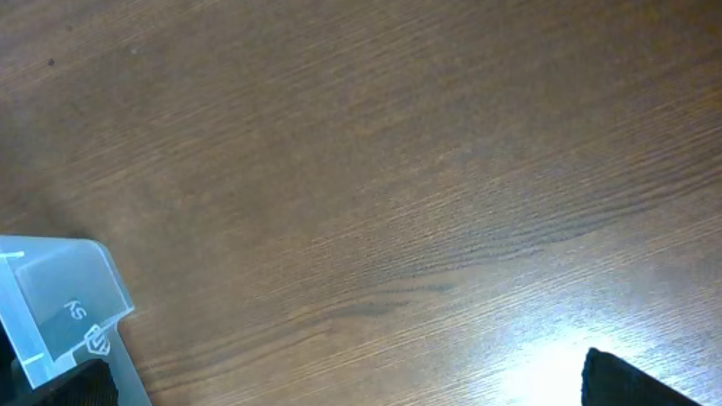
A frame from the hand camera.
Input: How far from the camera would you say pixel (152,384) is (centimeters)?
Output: Somewhere near 35.0 cm.
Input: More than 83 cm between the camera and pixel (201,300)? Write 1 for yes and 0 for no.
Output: 0
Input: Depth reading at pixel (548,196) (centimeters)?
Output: Close to 35.7 cm.
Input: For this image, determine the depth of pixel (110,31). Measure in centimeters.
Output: Close to 35.4 cm.
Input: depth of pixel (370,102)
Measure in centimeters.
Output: 35.6 cm or so.
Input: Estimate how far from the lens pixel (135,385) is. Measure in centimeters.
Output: About 34.3 cm.
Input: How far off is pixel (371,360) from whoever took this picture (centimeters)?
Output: Pixel (371,360) sits about 35.3 cm away.
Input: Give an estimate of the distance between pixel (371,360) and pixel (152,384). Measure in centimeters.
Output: It's about 17.9 cm.
